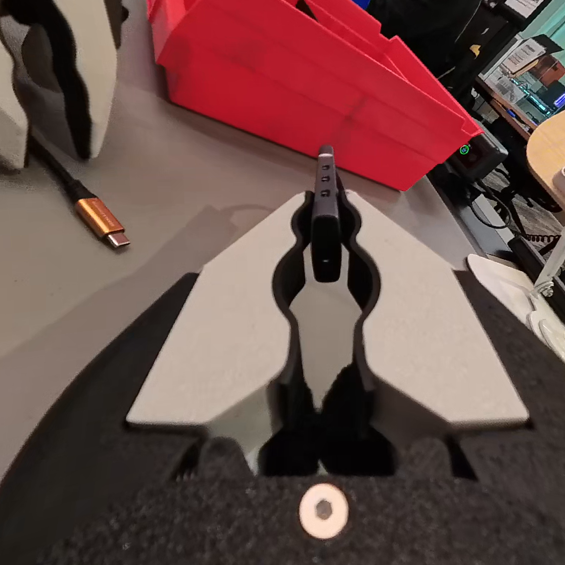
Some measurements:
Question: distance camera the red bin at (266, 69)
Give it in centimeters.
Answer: 26.8 cm

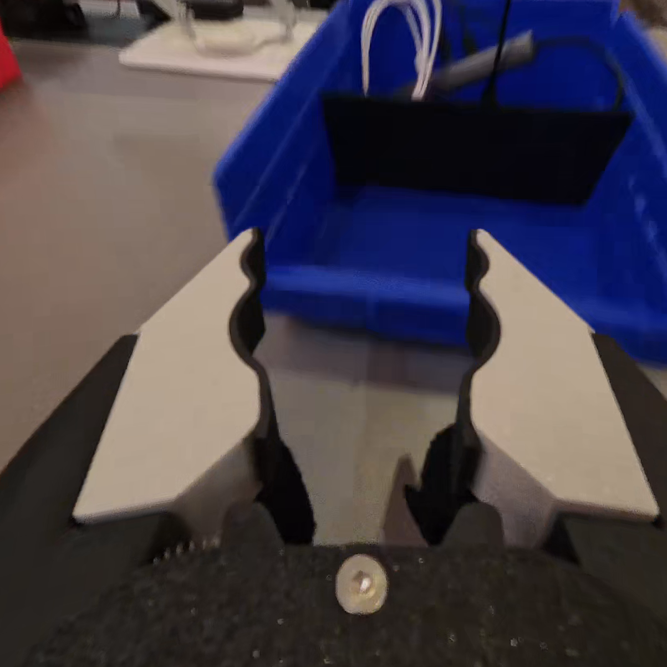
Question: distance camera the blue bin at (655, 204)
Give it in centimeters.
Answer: 21.1 cm

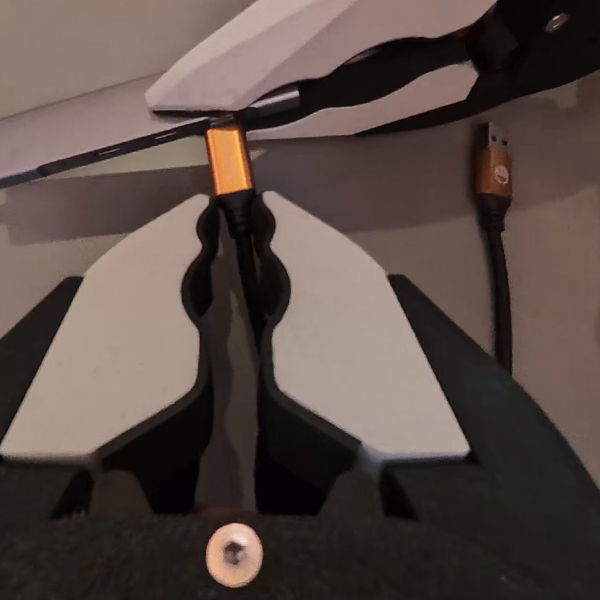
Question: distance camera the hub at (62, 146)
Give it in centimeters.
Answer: 12.6 cm

